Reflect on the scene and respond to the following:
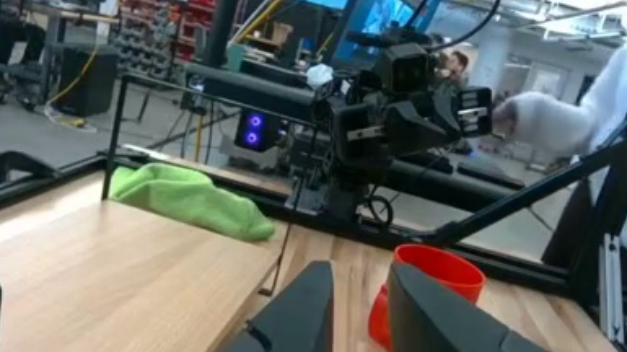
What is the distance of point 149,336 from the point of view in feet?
1.217

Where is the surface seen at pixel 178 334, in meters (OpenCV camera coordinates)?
(-0.098, 0.115, 0.377)

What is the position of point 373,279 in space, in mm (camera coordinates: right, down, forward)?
(69, 119, 605)

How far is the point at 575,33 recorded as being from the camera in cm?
418.0

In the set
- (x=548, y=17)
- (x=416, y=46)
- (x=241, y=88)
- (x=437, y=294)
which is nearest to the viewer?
(x=437, y=294)

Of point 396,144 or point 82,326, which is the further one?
point 396,144

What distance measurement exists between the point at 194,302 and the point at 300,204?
34.7 cm

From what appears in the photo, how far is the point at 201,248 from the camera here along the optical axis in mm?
534

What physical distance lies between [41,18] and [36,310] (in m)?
4.288

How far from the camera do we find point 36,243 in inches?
18.22

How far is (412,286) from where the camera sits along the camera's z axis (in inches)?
3.63

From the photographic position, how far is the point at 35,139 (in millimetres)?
3229

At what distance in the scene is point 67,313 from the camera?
14.80 inches

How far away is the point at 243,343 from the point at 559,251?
0.851 meters

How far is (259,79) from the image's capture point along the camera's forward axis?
1.106 meters

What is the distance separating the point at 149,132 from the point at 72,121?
2.081ft

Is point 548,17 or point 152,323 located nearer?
point 152,323

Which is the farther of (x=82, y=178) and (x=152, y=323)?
(x=82, y=178)

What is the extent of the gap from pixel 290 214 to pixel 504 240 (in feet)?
1.168

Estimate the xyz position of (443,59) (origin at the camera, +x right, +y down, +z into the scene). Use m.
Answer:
(0.144, -0.128, 0.588)

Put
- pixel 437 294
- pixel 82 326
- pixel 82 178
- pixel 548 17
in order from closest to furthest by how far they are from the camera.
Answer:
pixel 437 294 → pixel 82 326 → pixel 82 178 → pixel 548 17

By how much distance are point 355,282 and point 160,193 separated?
256 millimetres

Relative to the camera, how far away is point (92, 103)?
13.101ft
